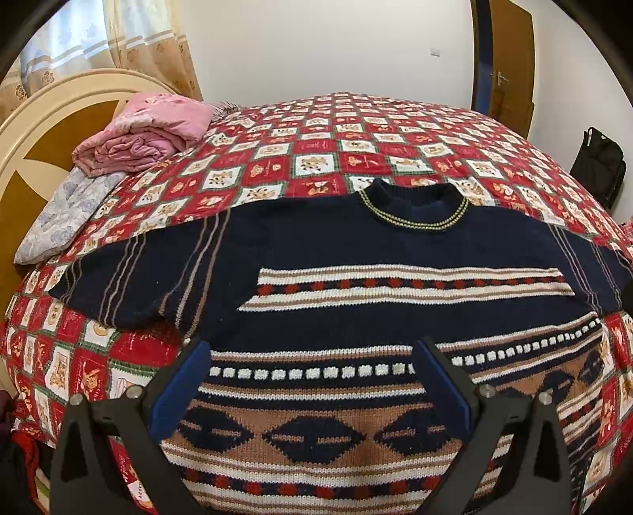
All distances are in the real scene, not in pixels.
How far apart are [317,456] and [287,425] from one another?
3.2 cm

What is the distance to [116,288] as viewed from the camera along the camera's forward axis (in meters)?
0.253

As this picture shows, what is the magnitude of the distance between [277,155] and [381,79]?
1.845 meters

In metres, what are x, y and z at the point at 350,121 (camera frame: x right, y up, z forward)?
(0.134, 0.482, 0.667)

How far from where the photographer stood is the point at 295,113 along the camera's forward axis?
82.5 cm

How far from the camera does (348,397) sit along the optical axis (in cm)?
15.7

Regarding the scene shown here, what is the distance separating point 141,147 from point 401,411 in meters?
0.911

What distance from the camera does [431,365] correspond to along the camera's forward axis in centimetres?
8.8

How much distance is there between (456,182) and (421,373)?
0.413 m

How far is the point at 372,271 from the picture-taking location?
236 mm

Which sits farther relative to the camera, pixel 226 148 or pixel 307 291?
pixel 226 148

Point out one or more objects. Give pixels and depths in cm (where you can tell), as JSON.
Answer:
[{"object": "red checked bedspread", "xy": [356, 135], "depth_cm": 55.3}, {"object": "pale floral pillow", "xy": [67, 214]}, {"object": "navy knitted sweater", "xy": [356, 246], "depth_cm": 26.0}, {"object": "headboard", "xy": [48, 103]}, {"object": "folded pink blanket", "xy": [146, 135], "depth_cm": 57.0}]

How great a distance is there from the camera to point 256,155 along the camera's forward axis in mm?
495

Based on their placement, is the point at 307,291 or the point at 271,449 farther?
the point at 307,291

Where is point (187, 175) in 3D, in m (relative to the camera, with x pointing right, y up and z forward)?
(-0.290, 0.225, 0.492)

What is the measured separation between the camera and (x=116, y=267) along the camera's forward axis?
28.2 centimetres

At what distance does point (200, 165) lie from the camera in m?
0.518

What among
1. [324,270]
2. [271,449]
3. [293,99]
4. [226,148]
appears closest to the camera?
[271,449]
